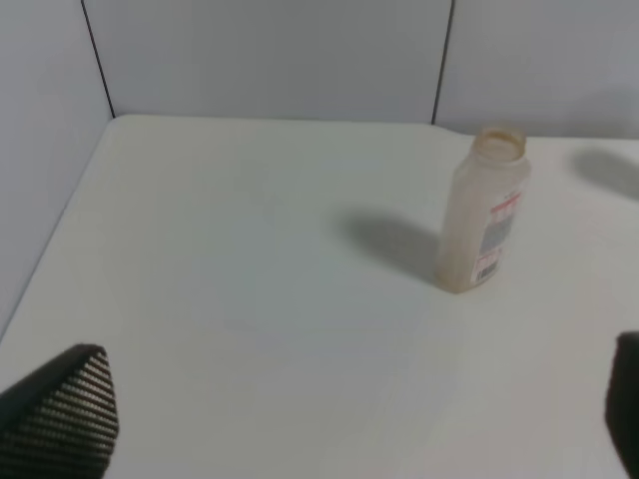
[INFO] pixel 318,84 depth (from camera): 73.8 centimetres.
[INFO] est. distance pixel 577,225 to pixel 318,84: 33.9 centimetres.
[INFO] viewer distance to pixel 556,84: 74.0 centimetres.
